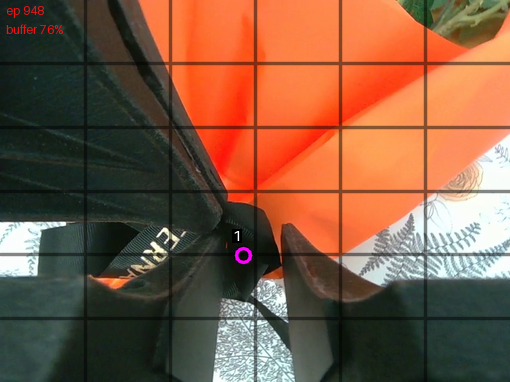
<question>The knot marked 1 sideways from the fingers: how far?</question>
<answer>Left: 0.4 centimetres</answer>
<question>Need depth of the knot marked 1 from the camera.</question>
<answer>About 13.3 centimetres</answer>
